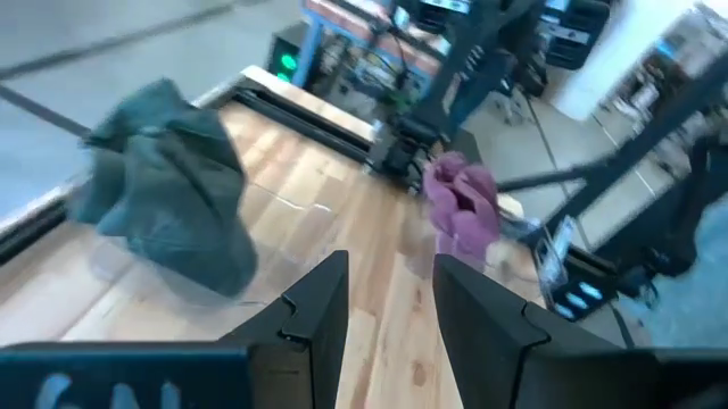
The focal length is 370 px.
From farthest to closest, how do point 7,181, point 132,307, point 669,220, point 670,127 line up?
point 7,181
point 669,220
point 670,127
point 132,307

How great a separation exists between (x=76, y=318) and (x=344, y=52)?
290.8 centimetres

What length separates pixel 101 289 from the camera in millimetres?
400

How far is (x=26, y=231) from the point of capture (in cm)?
40.8

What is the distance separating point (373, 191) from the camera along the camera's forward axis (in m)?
0.745

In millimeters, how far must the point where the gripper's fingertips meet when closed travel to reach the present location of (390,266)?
508

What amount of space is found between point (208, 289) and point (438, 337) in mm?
330

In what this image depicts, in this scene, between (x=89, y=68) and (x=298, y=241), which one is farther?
(x=89, y=68)

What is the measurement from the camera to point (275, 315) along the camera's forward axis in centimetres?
6.7

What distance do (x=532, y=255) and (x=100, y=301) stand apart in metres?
0.788

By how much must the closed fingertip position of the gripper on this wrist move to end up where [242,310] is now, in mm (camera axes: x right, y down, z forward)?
(-162, 107, 340)

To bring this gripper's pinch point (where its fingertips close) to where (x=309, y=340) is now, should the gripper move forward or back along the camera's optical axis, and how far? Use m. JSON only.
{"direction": "back", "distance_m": 0.051}

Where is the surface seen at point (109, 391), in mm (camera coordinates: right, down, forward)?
(-24, 17, 34)

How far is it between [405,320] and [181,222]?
33.9 centimetres

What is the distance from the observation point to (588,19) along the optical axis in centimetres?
35.3

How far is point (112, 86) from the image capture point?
2.107 m

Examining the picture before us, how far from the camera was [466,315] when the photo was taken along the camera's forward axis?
81 millimetres

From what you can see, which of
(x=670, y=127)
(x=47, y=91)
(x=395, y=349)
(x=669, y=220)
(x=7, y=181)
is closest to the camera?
(x=395, y=349)

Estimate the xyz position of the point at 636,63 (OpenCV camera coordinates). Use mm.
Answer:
(3342, -1796, 4512)

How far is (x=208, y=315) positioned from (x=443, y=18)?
43.1cm

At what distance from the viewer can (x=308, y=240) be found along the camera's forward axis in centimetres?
57.8

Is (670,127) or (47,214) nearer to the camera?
(47,214)

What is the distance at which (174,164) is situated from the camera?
356mm

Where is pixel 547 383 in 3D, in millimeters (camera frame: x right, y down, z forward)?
(27, 26, 54)

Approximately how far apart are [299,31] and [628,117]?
439.8 centimetres

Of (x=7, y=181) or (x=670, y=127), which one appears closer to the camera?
(x=670, y=127)

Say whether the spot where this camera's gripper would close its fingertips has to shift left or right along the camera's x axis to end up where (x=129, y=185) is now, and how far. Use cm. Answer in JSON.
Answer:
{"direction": "left", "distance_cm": 22.2}
